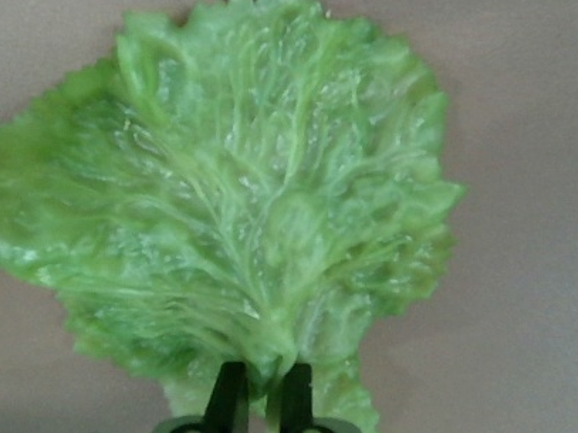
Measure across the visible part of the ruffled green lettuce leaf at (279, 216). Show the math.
Physical span ≈ 11.9 cm
Endpoints: (13, 120), (440, 275)
Span in the image = √((440 - 13)² + (275 - 120)²) = 454 px
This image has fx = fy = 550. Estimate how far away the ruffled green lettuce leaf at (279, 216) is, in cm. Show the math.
Depth = focal length × physical span / span in the image = 550 × 11.9 / 454 = 14.4 cm
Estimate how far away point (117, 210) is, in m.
0.135
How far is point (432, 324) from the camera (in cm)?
18.0
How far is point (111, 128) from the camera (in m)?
0.131
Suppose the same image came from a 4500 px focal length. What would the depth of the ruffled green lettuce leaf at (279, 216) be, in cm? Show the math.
Depth = focal length × physical span / span in the image = 4500 × 11.9 / 454 = 118.0 cm
